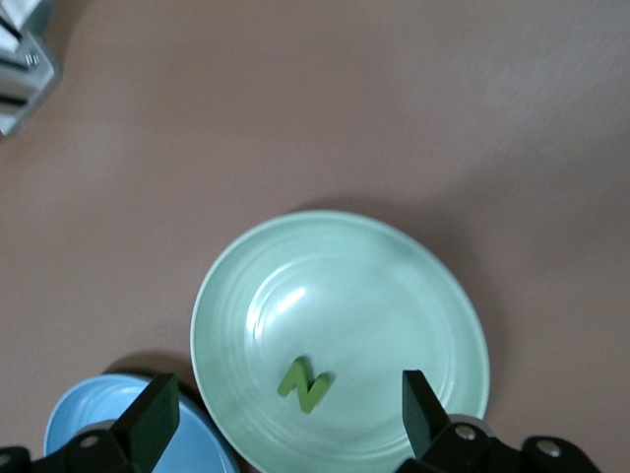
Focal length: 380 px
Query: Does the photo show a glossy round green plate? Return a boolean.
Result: True
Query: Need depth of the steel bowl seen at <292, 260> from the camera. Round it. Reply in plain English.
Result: I can't tell, because I don't see any steel bowl.
